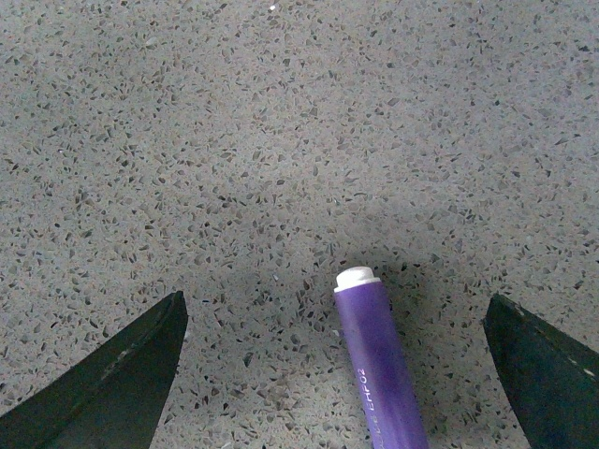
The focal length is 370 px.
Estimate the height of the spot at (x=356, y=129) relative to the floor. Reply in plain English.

Its height is 0 mm.

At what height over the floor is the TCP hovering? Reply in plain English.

I'd estimate 22 mm.

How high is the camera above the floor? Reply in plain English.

It's 126 mm up.

